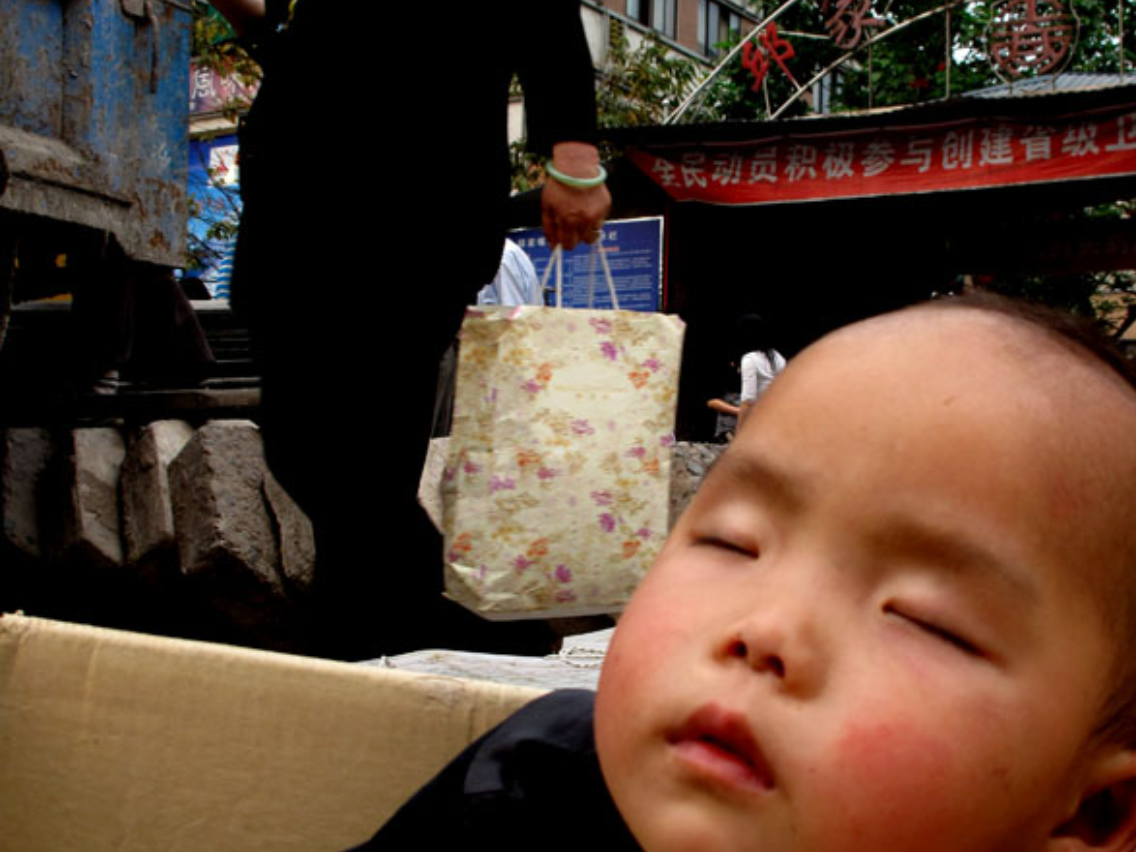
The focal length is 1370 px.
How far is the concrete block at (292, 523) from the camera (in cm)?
369.7
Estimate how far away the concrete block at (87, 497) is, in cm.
370.1
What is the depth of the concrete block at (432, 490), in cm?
384.6
